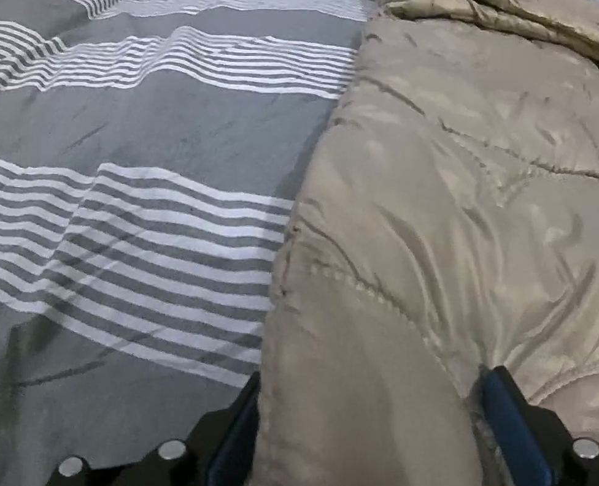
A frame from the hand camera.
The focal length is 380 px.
Given 8.2 cm, is the point at 113,231 nearer the camera than that? -> Nope.
How far are the point at 102,412 and the point at 135,242 from each other? -> Roughly 7.4 cm.
Camera-to-point at 518,339 range? -> Roughly 10.1 cm.
I need to know which is nearer the camera, the point at 346,392 or the point at 428,159. -> The point at 346,392.
